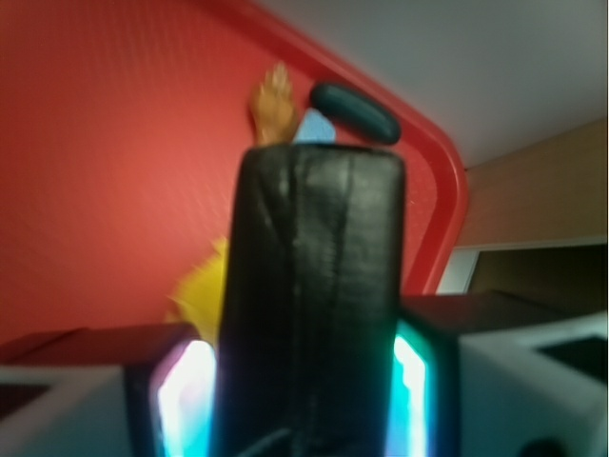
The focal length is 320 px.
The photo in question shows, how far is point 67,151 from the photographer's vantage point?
0.628ft

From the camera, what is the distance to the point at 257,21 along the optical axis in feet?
0.73

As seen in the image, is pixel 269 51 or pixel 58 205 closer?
pixel 58 205

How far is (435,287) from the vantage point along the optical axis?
0.788ft

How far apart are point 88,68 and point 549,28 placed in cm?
29.5

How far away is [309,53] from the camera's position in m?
0.23

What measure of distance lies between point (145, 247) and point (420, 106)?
23.6 cm

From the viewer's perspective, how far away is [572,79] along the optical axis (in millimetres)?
185

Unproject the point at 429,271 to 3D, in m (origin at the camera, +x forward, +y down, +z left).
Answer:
(0.240, 0.030, -0.109)

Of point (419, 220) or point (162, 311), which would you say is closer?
point (162, 311)

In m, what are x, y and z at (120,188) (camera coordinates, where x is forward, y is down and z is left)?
(0.198, -0.029, 0.108)

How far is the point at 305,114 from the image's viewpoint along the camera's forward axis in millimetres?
233

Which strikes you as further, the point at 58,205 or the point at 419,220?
the point at 419,220

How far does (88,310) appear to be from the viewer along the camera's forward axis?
0.613 ft

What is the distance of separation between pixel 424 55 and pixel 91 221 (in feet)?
0.83

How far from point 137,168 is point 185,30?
10.8cm

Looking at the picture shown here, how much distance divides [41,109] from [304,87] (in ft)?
0.59

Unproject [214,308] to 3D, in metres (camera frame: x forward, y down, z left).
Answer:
(0.200, 0.049, 0.048)

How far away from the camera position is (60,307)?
0.18m

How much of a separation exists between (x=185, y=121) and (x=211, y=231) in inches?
3.08

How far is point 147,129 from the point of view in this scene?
0.21m
